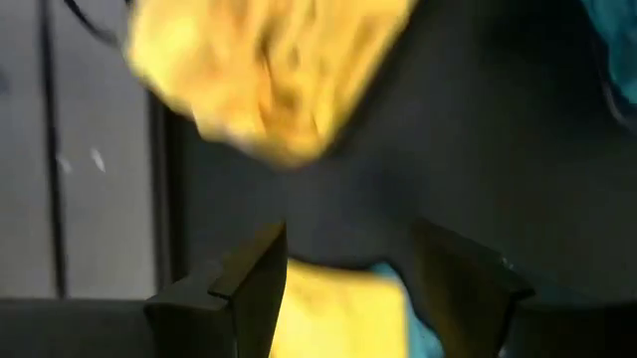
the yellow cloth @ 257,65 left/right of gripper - Left.
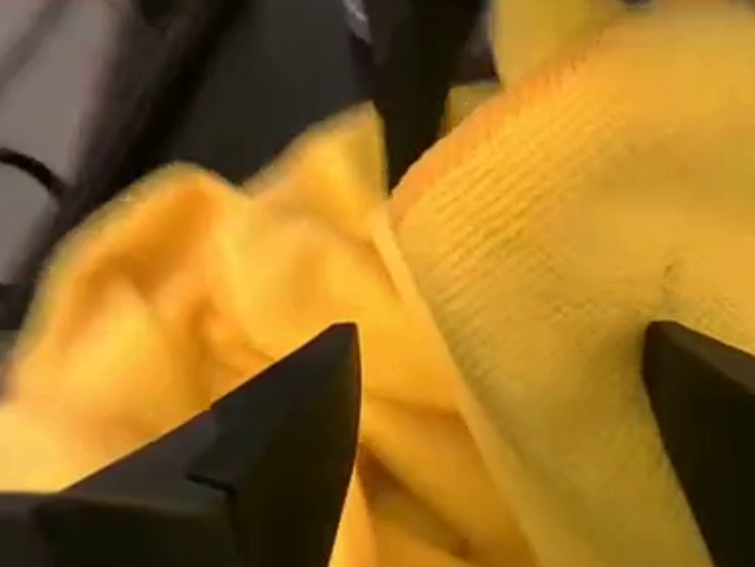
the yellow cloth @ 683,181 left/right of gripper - Right.
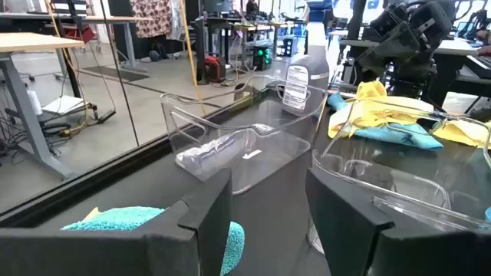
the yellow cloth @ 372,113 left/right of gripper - Right.
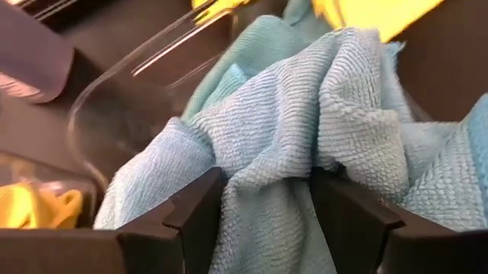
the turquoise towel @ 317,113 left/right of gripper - Right.
